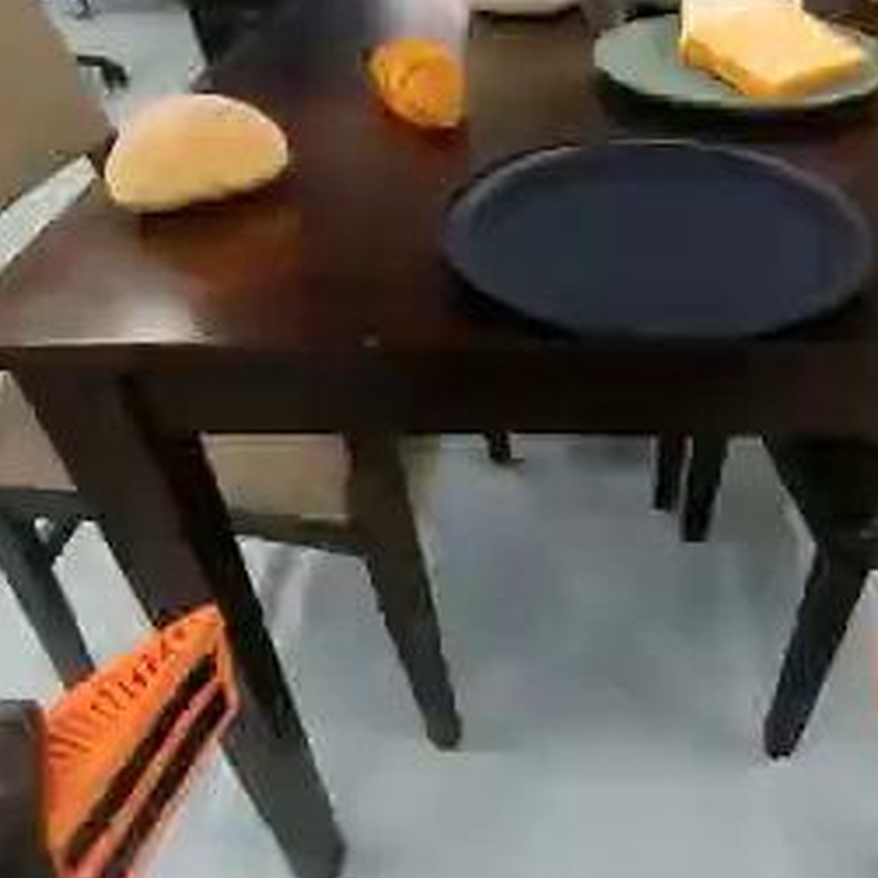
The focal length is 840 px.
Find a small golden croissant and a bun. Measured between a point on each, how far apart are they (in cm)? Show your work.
Small golden croissant: at (414, 82), depth ≈ 63.1 cm
Bun: at (201, 155), depth ≈ 51.3 cm
Offset in the image plane ≈ 14.9 cm
Depth offset = 63.1 - 51.3 = 11.8 cm
Straight-line distance = sqrt(offset in the image plane^2 + depth offset^2) = sqrt(14.9^2 + 11.8^2) = 19.0 cm
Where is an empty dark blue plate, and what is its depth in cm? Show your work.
Position in the image: (662, 243)
Edges: (442, 239), (876, 239)
Size in pixels = 876 - 442 = 434 px
True size ≈ 24.5 cm
Distance from the camera = focal length * true size / size in pixels = 840 * 24.5 / 434 = 47.4 cm
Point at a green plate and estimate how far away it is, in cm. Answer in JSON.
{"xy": [648, 64], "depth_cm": 73.6}
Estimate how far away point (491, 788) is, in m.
0.985
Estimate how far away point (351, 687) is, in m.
1.084
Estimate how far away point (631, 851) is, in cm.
93.1
